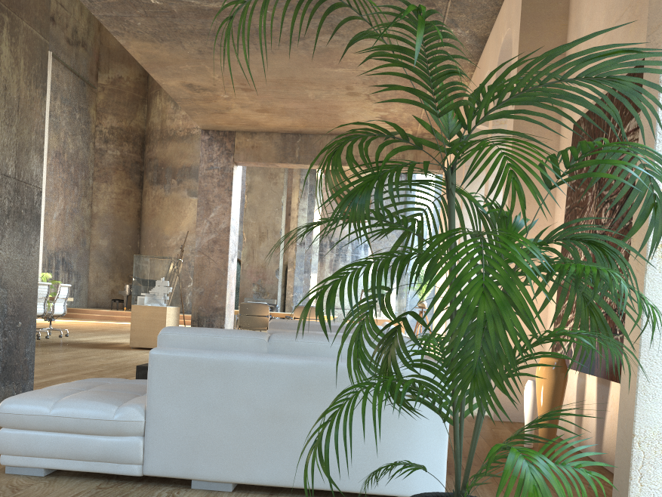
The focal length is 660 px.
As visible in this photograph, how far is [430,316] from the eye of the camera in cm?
4403

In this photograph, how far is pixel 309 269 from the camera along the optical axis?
19.7 m

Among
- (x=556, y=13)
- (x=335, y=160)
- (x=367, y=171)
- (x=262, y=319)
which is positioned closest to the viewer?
(x=367, y=171)

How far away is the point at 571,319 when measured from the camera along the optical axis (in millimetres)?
4490

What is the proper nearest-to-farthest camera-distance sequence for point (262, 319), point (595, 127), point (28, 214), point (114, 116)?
point (595, 127), point (28, 214), point (262, 319), point (114, 116)

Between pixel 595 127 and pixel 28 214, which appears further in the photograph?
pixel 28 214

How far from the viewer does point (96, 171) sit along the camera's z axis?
86.2 ft

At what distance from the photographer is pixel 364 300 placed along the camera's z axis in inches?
79.7

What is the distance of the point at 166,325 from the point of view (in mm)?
10777

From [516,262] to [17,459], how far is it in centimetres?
250

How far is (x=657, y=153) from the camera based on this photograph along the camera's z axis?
190 cm

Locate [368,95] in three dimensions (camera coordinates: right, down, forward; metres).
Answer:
(0.52, -2.11, 9.61)

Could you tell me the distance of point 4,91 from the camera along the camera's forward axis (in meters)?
4.67

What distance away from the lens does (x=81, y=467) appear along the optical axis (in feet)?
9.51

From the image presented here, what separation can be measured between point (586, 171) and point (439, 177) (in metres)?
2.65

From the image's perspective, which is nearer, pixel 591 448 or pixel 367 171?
pixel 367 171

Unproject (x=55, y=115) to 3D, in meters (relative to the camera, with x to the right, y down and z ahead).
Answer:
(-9.37, -4.46, 23.17)

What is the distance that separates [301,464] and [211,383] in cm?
54

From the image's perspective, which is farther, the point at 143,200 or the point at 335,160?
the point at 143,200

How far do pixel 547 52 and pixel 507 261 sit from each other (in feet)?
1.95

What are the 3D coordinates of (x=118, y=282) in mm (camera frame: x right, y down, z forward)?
(-8528, 1345, 26504)

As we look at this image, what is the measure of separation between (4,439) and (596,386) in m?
3.38

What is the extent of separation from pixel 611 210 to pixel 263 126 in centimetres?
824
